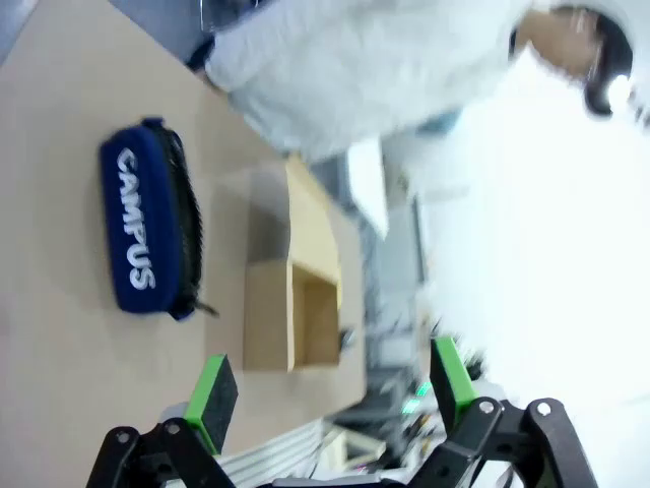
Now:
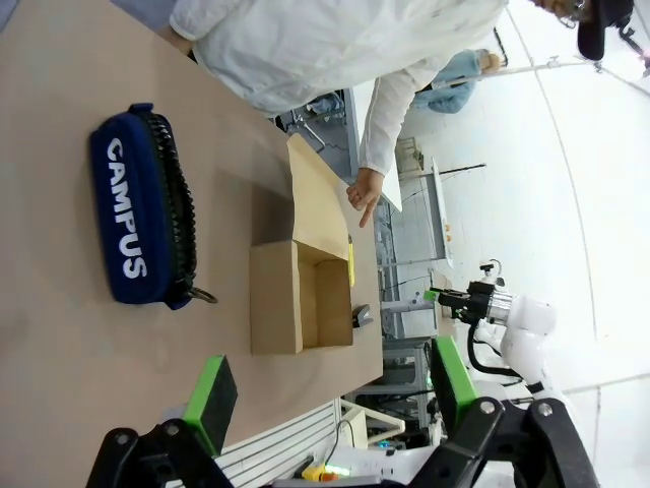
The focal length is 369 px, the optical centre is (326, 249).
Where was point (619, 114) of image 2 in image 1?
[602, 143]
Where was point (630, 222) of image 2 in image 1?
[611, 249]
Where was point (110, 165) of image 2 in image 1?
[120, 175]
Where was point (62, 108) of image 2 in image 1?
[76, 116]
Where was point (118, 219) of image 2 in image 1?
[126, 228]
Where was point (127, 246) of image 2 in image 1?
[134, 256]
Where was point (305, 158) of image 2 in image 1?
[301, 181]
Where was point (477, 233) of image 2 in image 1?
[459, 260]
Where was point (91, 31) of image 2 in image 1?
[106, 42]
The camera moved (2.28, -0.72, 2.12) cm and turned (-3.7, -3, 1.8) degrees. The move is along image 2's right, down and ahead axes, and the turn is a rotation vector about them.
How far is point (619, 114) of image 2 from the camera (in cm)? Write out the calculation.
Same point in image 1: (602, 143)
Lens distortion: too large to triangulate
Depth ≈ 332.6 cm
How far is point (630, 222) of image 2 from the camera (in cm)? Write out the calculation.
Same point in image 1: (611, 249)
Lens distortion: too large to triangulate
Depth ≈ 316.6 cm
